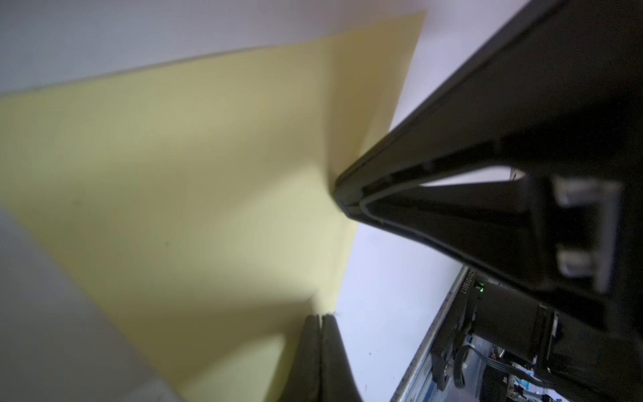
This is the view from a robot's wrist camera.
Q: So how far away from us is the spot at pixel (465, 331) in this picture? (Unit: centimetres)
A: Around 25.3 centimetres.
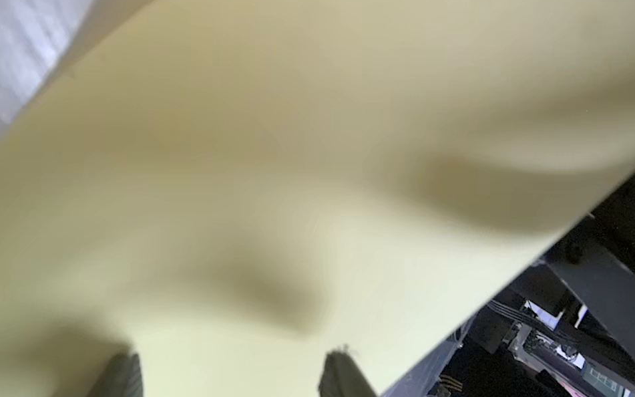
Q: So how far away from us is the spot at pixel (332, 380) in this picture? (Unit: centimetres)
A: Around 9.6 centimetres.
